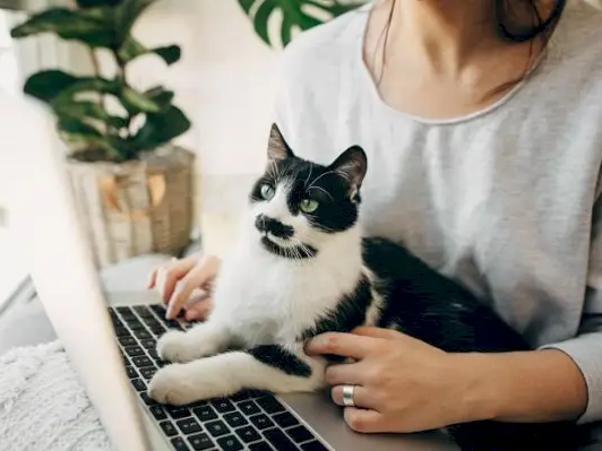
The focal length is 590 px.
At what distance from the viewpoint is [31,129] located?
14.4 inches

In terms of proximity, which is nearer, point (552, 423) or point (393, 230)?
point (552, 423)

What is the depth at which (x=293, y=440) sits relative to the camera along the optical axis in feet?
1.51

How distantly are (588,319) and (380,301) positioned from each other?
0.23 metres

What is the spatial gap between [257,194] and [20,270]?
0.89 ft

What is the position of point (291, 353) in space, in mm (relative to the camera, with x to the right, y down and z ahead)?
(-9, 120, 559)

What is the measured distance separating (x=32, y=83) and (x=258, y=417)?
0.38 meters

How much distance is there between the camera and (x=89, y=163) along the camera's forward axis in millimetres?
782

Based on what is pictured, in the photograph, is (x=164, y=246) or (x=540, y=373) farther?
(x=164, y=246)

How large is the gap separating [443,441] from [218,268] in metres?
0.32

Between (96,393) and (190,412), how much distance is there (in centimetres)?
16

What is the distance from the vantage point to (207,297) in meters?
0.69

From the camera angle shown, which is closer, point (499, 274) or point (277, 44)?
point (499, 274)

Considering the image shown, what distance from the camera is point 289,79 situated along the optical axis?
80 centimetres

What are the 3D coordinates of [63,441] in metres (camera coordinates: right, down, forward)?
(-0.16, 0.15, 0.41)

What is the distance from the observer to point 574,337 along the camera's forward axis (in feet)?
2.09

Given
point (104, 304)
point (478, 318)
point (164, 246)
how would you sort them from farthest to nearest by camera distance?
1. point (164, 246)
2. point (478, 318)
3. point (104, 304)

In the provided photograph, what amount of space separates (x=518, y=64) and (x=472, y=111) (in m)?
0.07

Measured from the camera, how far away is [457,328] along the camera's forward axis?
618 mm

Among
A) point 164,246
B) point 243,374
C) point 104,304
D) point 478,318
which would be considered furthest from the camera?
point 164,246

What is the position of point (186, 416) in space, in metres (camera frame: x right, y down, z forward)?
(-0.09, 0.15, 0.48)

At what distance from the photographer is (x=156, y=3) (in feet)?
2.76

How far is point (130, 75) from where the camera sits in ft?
3.03
